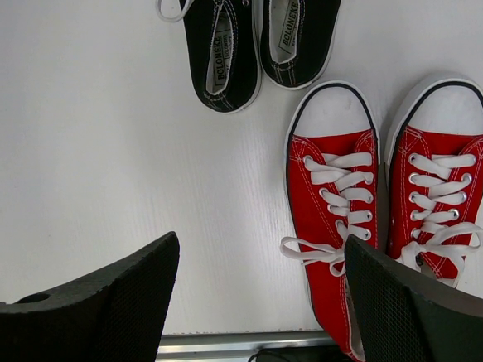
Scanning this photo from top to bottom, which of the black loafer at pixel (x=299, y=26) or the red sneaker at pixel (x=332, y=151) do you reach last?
the red sneaker
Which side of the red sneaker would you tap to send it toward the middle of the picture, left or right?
right
